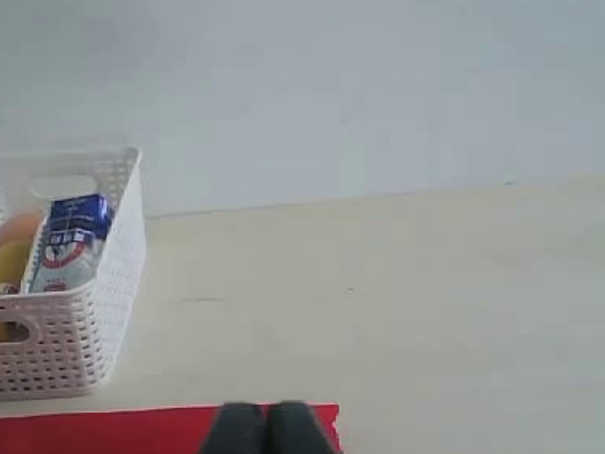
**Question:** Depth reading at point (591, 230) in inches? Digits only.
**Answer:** 25.5

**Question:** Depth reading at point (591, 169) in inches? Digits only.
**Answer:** 28.5

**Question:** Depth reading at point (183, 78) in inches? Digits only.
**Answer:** 25.5

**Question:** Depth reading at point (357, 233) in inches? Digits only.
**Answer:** 26.1

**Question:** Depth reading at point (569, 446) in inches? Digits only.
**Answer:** 17.8

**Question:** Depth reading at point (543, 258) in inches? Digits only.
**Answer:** 24.2

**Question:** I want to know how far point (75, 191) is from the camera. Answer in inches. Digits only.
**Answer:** 25.7

